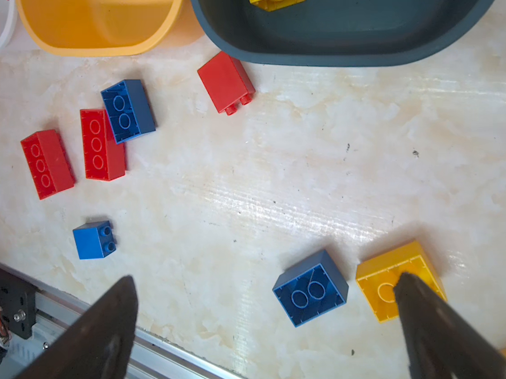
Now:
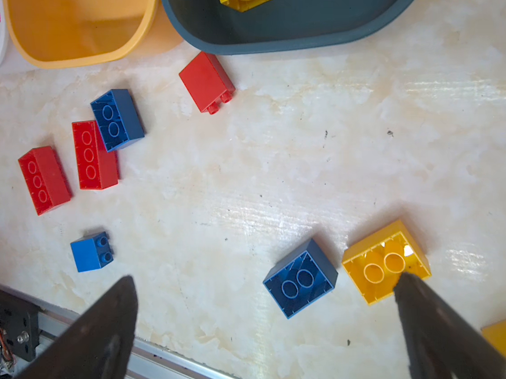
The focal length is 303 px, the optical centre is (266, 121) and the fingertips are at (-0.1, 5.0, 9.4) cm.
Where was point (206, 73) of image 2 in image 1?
[227, 73]
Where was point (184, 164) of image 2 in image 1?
[196, 162]
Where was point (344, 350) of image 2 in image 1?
[348, 358]
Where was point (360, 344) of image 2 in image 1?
[364, 355]
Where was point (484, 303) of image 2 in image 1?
[494, 329]
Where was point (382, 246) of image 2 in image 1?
[398, 267]
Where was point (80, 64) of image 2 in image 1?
[94, 54]
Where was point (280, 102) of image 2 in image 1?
[302, 109]
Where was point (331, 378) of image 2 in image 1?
out of view
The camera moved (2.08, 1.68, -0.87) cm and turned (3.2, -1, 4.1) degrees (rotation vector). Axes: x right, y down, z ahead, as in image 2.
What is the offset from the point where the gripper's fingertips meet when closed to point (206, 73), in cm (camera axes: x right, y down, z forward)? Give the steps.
Match in image 1: (227, 73)
Lens distortion: small
Corrected for the turn = (227, 73) rotated by (-3.2, 1, -4.1) degrees = (230, 93)
Disparity in x = 230 − 206 = 24 px
Pixels from centre = 230 − 266 = -36 px
Depth = (focal length × move right − pixels from centre × move ahead) ÷ disparity = (303 × 2.08 − (-36) × (-0.87)) ÷ 24 = (630.24 − 31.32) ÷ 24 = 598.92 ÷ 24 = 25.0 cm
Right of the camera ≈ -5.0 cm
Down from the camera ≈ -3.7 cm
From the fingertips = (right, down, depth) − fingertips = (-5.0, -3.7, 25.0) − (-0.1, 5.0, 9.4) = (-4.9, -8.7, 15.6) cm
If I closed now, would that point be between the fingertips? no
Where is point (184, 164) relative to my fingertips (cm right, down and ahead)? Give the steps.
Match in image 1: (196, 162)
Lens distortion: small
Corrected for the turn = (196, 162) rotated by (-3.2, 1, -4.1) degrees = (205, 184)
Disparity in x = 205 − 184 = 21 px
Pixels from centre = 205 − 266 = -61 px
Depth = (focal length × move right − pixels from centre × move ahead) ÷ disparity = (303 × 2.08 − (-61) × (-0.87)) ÷ 21 = (630.24 − 53.07) ÷ 21 = 577.17 ÷ 21 = 27.5 cm
Right of the camera ≈ -7.4 cm
Down from the camera ≈ 3.7 cm
From the fingertips = (right, down, depth) − fingertips = (-7.4, 3.7, 27.5) − (-0.1, 5.0, 9.4) = (-7.3, -1.3, 18.1) cm
If I closed now, would that point be between the fingertips? no
